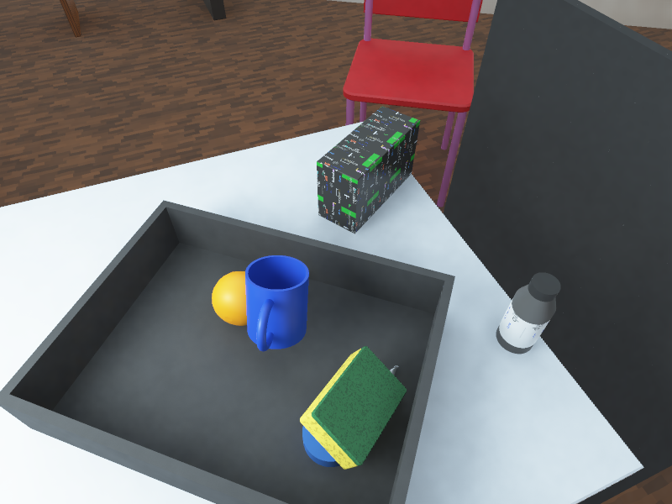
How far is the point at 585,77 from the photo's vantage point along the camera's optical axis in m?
0.699

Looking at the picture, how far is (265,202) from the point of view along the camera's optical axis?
0.741 metres

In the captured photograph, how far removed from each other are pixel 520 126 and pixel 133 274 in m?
0.710

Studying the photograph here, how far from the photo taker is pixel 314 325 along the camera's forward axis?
58.9 cm

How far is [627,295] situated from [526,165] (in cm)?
29.0

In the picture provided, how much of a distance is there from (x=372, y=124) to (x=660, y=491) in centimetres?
121.8

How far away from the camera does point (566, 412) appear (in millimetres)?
520

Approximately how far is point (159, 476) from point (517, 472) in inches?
14.22

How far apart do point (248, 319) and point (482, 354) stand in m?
0.287

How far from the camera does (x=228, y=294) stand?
0.542m

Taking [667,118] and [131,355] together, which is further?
[667,118]

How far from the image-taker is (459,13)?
1672 mm

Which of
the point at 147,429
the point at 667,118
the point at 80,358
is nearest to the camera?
the point at 147,429

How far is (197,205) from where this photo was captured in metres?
0.735

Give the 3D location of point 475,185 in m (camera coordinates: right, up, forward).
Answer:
(0.318, 0.152, 1.050)

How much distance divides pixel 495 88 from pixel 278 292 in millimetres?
666

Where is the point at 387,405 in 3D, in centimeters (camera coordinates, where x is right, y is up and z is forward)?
(5.4, -15.9, 48.0)

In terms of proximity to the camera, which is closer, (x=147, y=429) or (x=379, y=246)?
(x=147, y=429)

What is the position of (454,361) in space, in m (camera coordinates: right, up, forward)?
(0.144, -0.133, 0.560)

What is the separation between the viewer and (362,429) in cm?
45.1

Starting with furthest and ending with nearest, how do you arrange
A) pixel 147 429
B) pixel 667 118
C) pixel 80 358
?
pixel 667 118 → pixel 80 358 → pixel 147 429

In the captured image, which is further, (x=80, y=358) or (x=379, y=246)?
(x=379, y=246)

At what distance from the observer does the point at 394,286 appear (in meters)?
0.587
